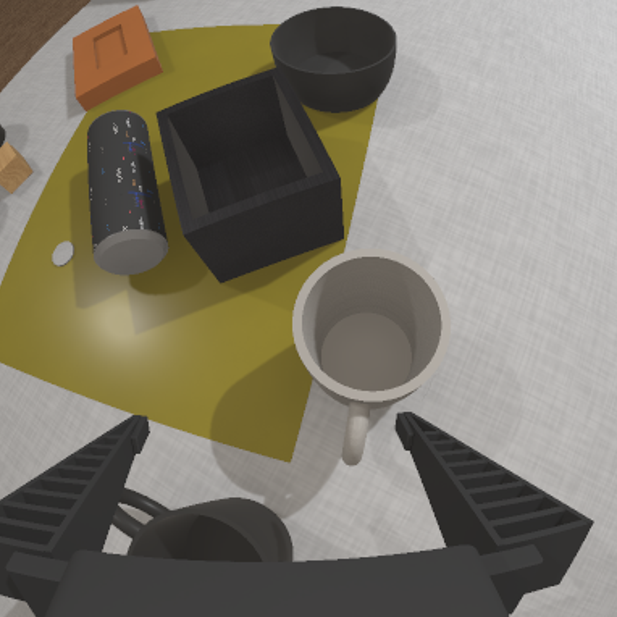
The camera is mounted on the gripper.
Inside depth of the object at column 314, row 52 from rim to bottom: 5 centimeters
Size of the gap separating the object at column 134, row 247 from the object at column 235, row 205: 2 centimeters
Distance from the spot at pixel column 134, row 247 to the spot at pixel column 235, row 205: 9 centimeters
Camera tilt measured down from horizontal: 70°
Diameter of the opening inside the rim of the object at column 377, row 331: 6 centimeters
